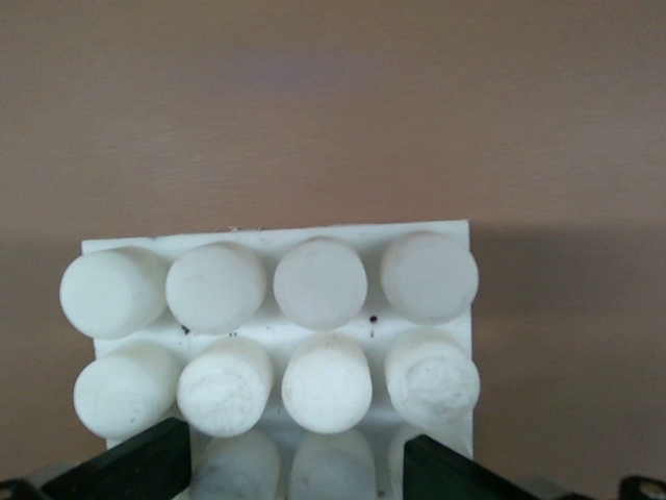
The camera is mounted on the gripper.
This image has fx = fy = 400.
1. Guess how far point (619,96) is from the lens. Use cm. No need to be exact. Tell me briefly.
From the viewpoint of this photo, point (619,96) is 13 centimetres away.
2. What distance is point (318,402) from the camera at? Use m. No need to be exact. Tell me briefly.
Measured from the camera, point (318,402) is 0.12 metres away.
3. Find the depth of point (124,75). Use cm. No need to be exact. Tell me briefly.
The distance from the camera to point (124,75) is 13 centimetres.
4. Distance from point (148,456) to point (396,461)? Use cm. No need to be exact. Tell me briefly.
The distance from point (396,461) to point (148,456) is 8 centimetres.
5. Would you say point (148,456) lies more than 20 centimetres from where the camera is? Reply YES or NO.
NO.
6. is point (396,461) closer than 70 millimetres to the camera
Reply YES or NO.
NO.
